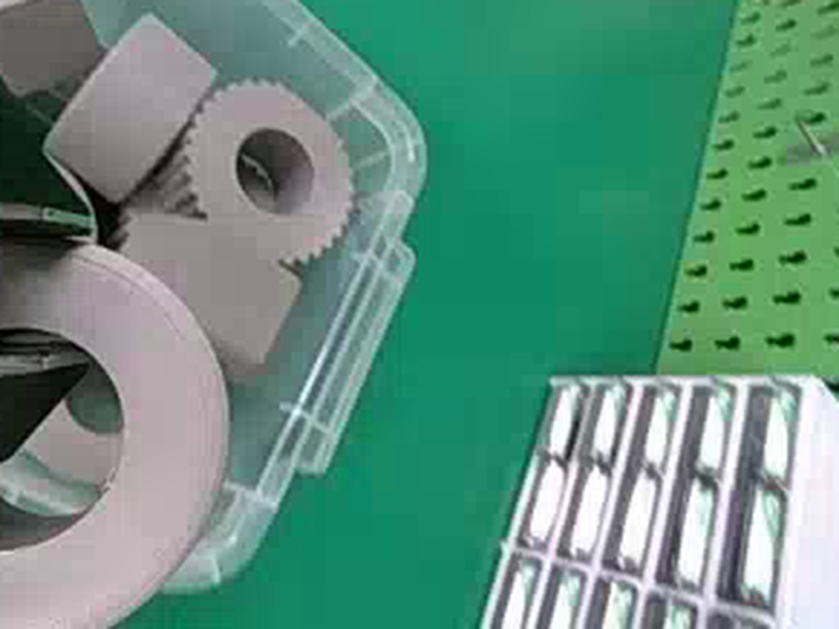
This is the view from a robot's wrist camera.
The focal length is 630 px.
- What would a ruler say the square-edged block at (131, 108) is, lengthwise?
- About 0.092 m
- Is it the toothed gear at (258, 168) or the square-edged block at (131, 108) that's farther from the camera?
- The toothed gear
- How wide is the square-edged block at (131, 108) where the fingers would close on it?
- About 0.050 m
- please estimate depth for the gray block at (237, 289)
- About 0.287 m
